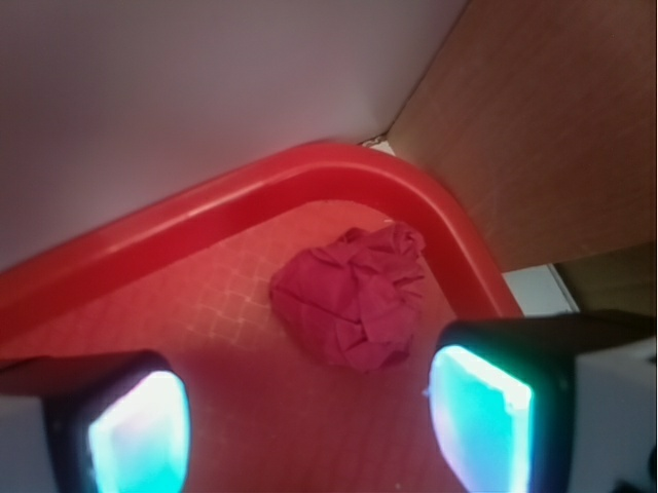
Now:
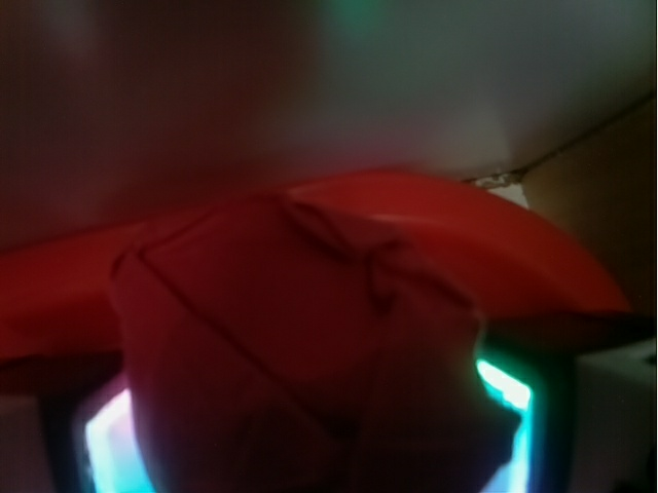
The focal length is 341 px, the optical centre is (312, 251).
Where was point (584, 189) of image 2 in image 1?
[409, 133]
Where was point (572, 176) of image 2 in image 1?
[403, 128]
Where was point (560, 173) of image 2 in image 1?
[399, 128]
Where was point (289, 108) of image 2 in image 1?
[256, 131]
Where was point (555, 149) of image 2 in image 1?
[391, 117]
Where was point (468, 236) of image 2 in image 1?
[345, 167]
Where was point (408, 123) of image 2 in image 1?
[303, 125]
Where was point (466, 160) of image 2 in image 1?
[343, 134]
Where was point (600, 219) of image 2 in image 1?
[419, 145]
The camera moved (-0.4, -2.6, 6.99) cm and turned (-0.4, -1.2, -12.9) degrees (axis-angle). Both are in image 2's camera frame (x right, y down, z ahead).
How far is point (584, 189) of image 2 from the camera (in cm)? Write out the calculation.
Match in image 1: (409, 133)
Lens distortion: too large to triangulate
Estimated depth ≈ 6.6 cm
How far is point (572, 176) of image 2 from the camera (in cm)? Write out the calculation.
Match in image 1: (403, 128)
Lens distortion: too large to triangulate
Estimated depth ≈ 6.8 cm
